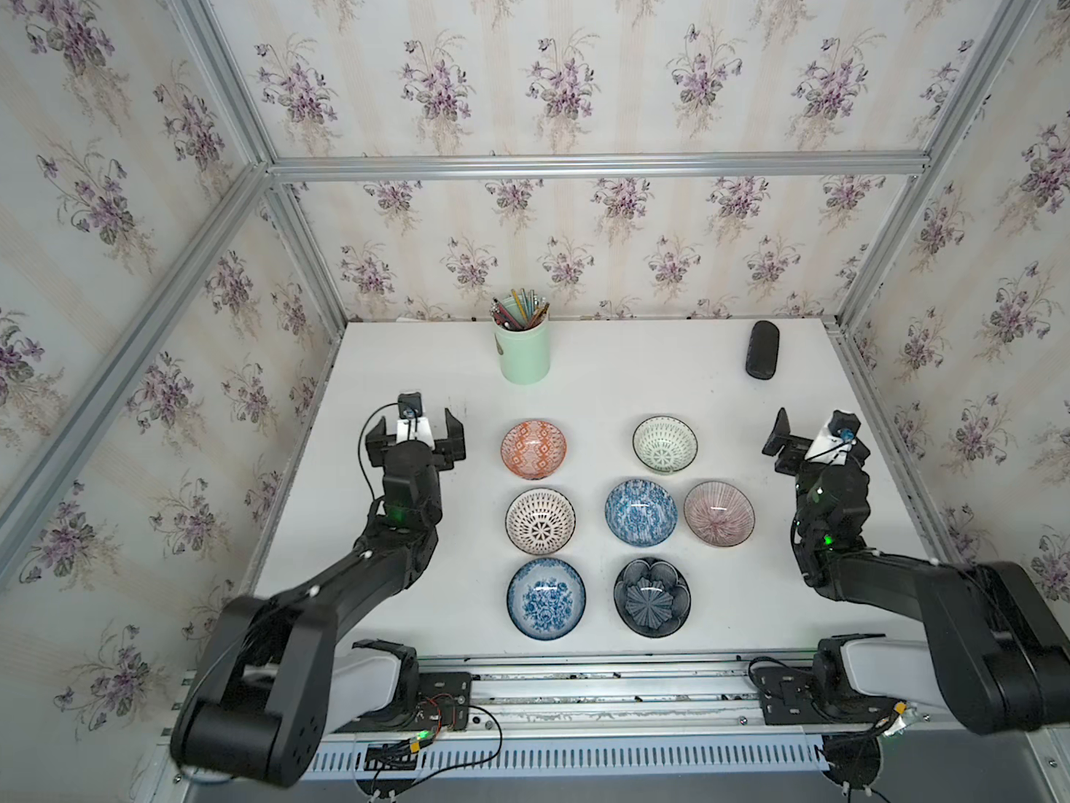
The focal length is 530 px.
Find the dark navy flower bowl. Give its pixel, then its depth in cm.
(653, 599), 82.6 cm
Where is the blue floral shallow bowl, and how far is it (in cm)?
(547, 599), 83.3 cm
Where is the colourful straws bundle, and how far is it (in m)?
(522, 310), 1.072 m
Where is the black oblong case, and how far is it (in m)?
(764, 340), 1.183 m
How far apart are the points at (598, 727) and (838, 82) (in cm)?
106.8
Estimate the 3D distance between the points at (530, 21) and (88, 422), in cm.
79.4
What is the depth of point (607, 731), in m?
0.732
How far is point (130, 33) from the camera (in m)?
0.680
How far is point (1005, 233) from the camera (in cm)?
84.4
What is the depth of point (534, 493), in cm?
90.7
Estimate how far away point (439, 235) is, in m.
1.112
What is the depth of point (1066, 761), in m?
0.714
